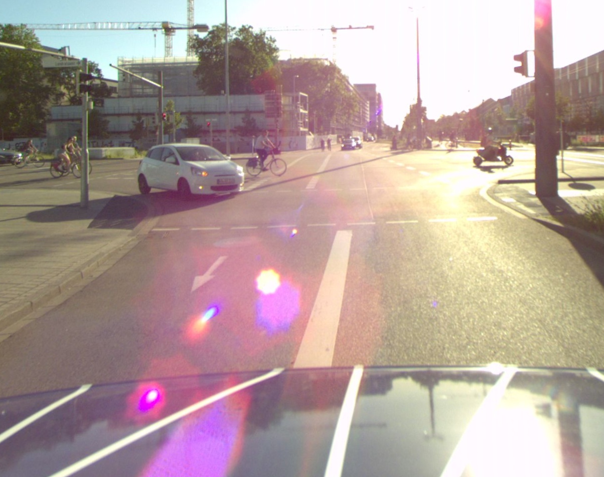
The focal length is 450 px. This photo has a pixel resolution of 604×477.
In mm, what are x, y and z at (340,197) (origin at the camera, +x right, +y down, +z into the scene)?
(1107, -1125, 12176)

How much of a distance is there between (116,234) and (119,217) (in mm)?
1893

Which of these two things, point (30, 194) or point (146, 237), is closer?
point (146, 237)

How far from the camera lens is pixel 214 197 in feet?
39.8

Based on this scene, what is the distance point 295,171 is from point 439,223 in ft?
44.7

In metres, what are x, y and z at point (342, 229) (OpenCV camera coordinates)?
(0.78, -0.19, 8.27)

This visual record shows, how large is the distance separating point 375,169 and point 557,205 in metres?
12.3

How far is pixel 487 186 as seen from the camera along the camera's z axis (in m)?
12.5

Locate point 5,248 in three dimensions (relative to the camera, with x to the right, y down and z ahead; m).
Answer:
(-4.65, 0.06, 8.15)

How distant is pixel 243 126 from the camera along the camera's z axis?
65859 millimetres

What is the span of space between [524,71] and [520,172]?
852 centimetres

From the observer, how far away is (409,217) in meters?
8.92

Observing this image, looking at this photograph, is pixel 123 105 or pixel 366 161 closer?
pixel 366 161

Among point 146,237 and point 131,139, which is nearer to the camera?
point 146,237

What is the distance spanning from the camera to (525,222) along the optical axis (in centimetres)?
764

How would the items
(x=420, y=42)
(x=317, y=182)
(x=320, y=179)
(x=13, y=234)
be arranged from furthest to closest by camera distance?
(x=420, y=42) > (x=320, y=179) > (x=317, y=182) > (x=13, y=234)

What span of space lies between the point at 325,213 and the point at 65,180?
15281mm

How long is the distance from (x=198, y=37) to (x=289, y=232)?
78.0m

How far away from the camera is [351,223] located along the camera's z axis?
8754mm

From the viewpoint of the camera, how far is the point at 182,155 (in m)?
14.7

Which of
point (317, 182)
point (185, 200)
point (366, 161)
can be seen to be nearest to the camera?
point (185, 200)

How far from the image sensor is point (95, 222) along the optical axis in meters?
10.3

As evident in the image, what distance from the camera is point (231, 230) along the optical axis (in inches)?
353
